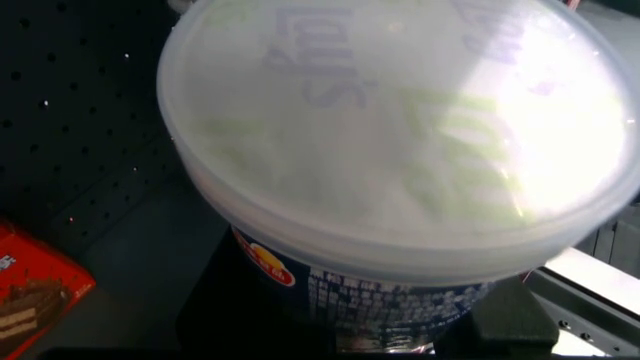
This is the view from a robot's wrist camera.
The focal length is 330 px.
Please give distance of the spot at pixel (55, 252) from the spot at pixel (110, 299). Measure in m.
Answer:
0.059 m.
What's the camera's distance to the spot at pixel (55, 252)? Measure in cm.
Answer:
26.9 cm.
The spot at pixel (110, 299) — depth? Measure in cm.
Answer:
28.6 cm.
